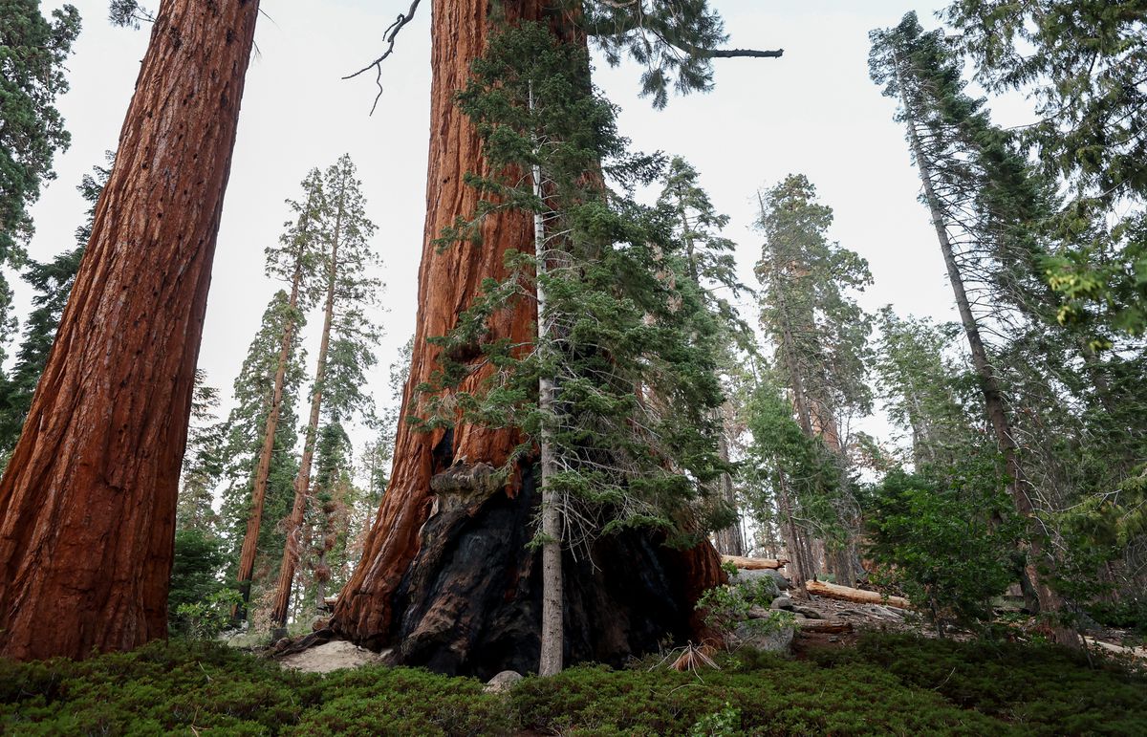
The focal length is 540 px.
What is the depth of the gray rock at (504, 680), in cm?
528.1
